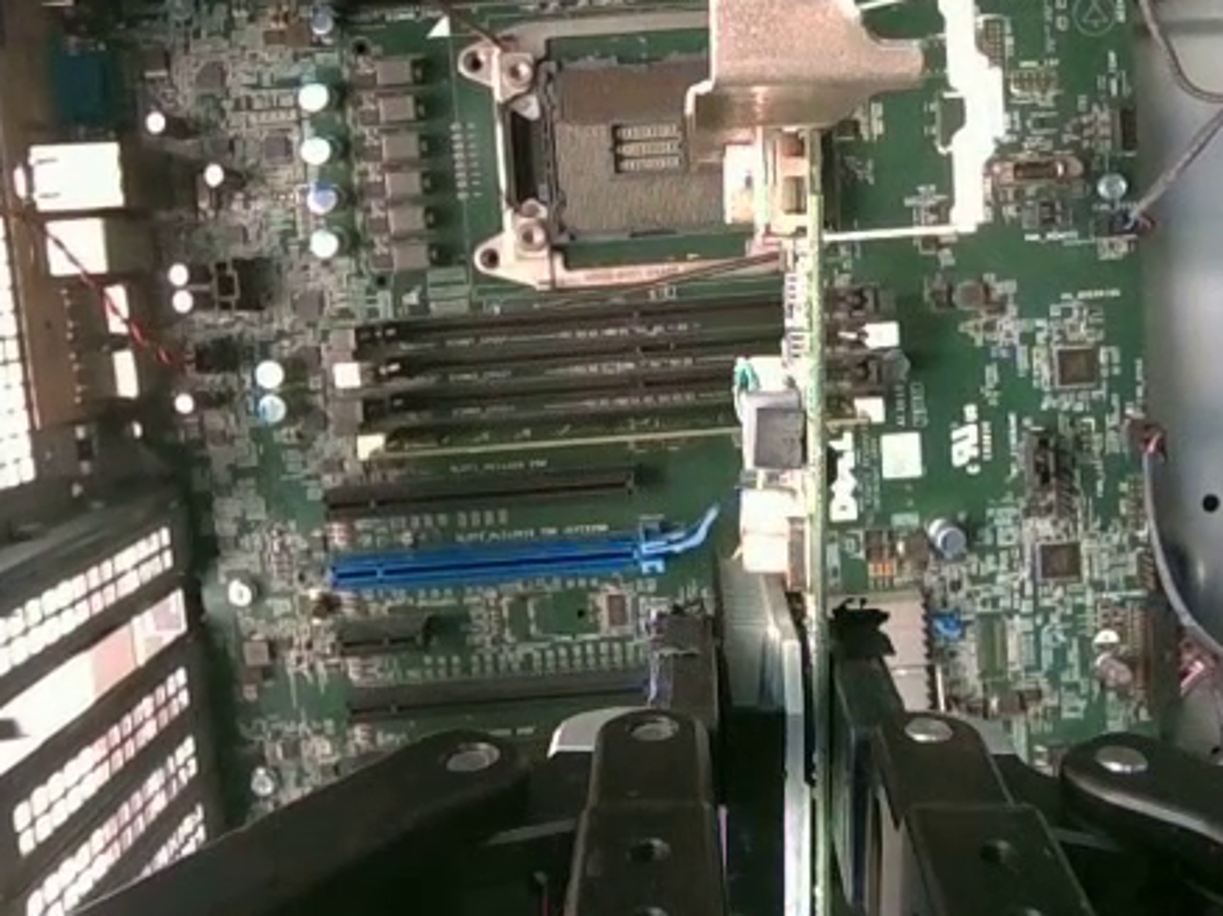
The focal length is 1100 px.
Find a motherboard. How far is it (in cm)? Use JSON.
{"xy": [635, 199], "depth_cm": 31.5}
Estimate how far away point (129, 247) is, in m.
0.300
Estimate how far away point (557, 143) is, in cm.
31.3
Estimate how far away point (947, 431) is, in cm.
32.5
